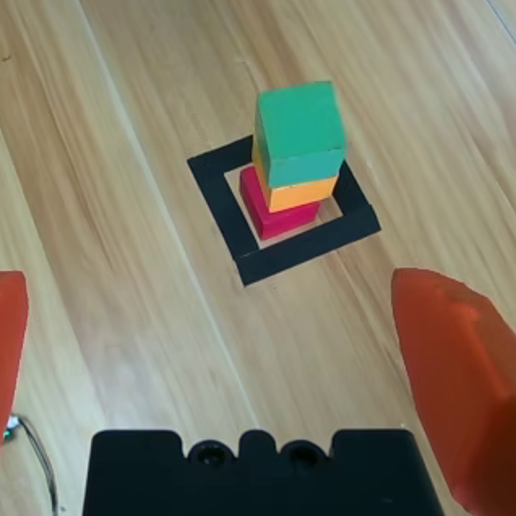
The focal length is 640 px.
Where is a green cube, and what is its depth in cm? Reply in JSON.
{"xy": [302, 141], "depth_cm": 33.3}
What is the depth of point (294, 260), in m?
0.436
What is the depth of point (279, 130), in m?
0.335
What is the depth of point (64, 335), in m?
0.435
